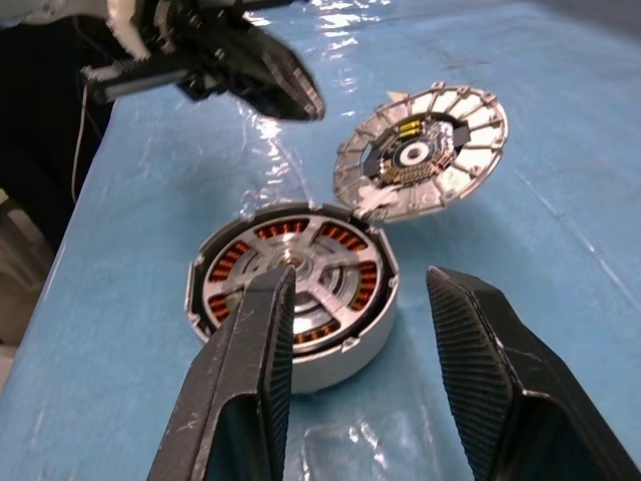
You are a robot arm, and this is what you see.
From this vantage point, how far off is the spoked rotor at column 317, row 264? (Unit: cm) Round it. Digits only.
18
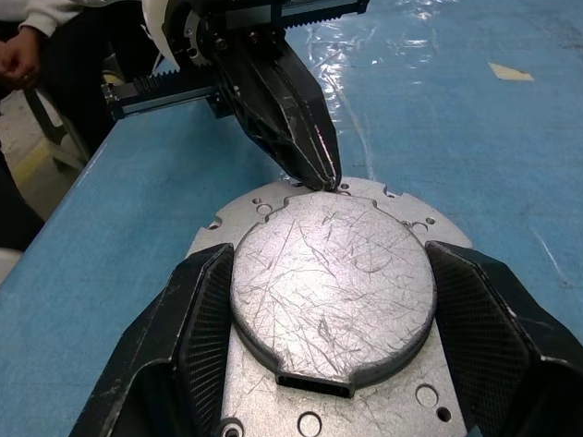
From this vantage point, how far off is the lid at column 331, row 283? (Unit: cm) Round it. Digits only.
9
